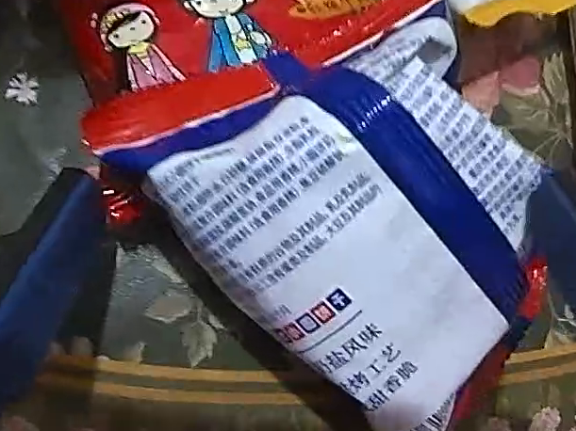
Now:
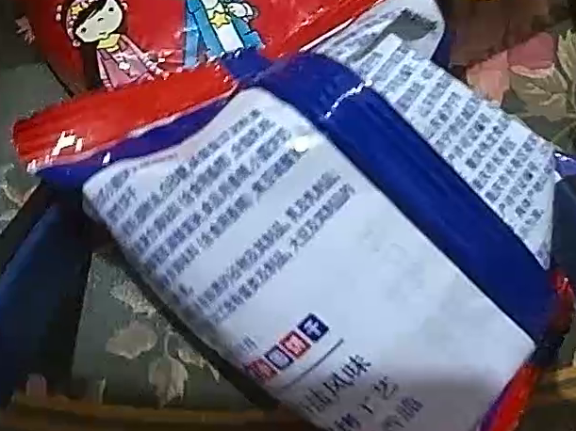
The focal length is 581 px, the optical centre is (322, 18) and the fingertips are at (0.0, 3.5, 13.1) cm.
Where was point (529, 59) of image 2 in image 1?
[517, 79]
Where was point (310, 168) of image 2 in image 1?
[348, 169]
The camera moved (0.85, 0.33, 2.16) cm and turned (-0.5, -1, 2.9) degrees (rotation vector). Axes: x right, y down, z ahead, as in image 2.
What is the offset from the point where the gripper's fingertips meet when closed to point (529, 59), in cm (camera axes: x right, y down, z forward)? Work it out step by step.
Match in image 1: (517, 79)
Lens distortion: small
With the camera's turn undone = (517, 79) rotated by (0.5, 1, -2.9) degrees = (531, 64)
Shift in y = 64 − 59 = 5 px, too small to triangulate
Depth ≈ 16.4 cm
Right of the camera ≈ 6.1 cm
Down from the camera ≈ 1.2 cm
Offset = (right, down, depth) − fingertips = (6.1, 1.2, 16.4) − (0.0, 3.5, 13.1) = (6.1, -2.3, 3.3) cm
Would closing now pinch that exact spot? no
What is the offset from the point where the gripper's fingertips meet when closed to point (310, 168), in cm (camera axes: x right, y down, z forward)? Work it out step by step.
Match in image 1: (348, 169)
Lens distortion: small
With the camera's turn undone = (348, 169) rotated by (0.5, 1, -2.9) degrees = (366, 162)
Shift in x = 366 − 310 = 56 px
Pixels from centre = 366 − 322 = 44 px
Depth = (focal length × move right − pixels from centre × move ahead) ÷ shift = (581 × 0.85 − 44 × 2.16) ÷ 56 = (493.85 − 95.04) ÷ 56 = 398.81 ÷ 56 = 7.1 cm
Right of the camera = (x − centre x) × depth ÷ focal length = (310 − 322) × 7.1 ÷ 581 = -0.1 cm
Down from the camera = (y − centre y) × depth ÷ focal length = (168 − 18) × 7.1 ÷ 581 = 1.8 cm
Offset = (right, down, depth) − fingertips = (-0.1, 1.8, 7.1) − (0.0, 3.5, 13.1) = (-0.1, -1.7, -6.0) cm
Would closing now pinch that exact spot? no
